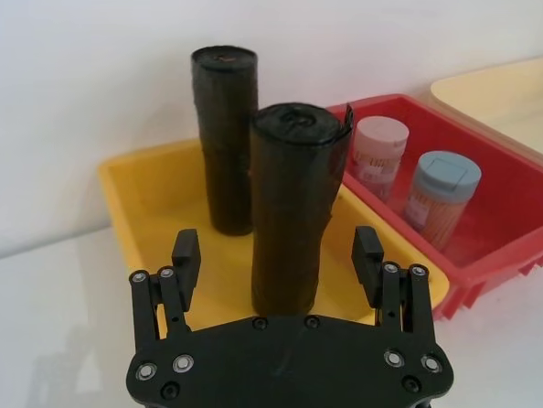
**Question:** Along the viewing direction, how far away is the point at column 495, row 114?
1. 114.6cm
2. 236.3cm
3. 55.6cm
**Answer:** 3. 55.6cm

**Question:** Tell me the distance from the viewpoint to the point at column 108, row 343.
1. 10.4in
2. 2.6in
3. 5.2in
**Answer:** 1. 10.4in

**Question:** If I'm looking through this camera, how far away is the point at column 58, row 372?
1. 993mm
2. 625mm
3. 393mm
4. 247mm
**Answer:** 4. 247mm

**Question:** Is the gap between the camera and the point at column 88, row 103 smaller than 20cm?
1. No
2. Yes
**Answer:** 1. No

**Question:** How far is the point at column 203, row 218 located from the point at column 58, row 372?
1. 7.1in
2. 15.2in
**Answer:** 1. 7.1in

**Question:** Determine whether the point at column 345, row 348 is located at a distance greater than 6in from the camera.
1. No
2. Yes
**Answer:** 1. No

